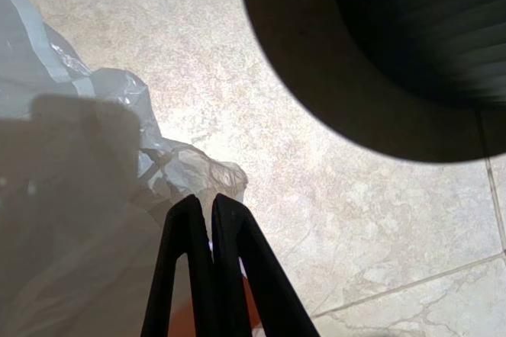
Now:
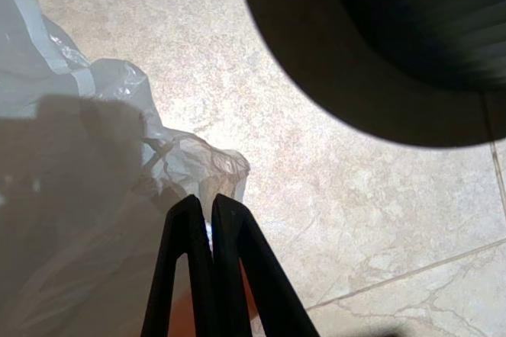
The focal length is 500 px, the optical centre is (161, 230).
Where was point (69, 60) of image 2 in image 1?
[69, 69]
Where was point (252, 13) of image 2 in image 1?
[252, 24]
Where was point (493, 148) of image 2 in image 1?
[488, 164]
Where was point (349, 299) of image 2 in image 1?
[343, 311]
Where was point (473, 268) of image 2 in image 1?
[466, 283]
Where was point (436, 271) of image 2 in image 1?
[430, 284]
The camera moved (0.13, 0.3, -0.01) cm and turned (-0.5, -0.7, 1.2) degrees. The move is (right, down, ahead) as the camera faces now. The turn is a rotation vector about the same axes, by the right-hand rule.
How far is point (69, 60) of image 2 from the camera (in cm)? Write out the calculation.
In image 1: (69, 69)
Lens distortion: small
Without the rotation = (69, 69) rotated by (0.5, 0.7, -1.2) degrees = (72, 66)
Parallax in y = 66 − 60 = 6 px, too small to triangulate
Estimated depth ≈ 22.2 cm
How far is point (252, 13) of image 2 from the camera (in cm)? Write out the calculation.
In image 1: (252, 24)
Lens distortion: small
Without the rotation = (252, 24) rotated by (0.5, 0.7, -1.2) degrees = (254, 16)
Parallax in y = 16 − 13 = 3 px, too small to triangulate
Estimated depth ≈ 30.2 cm
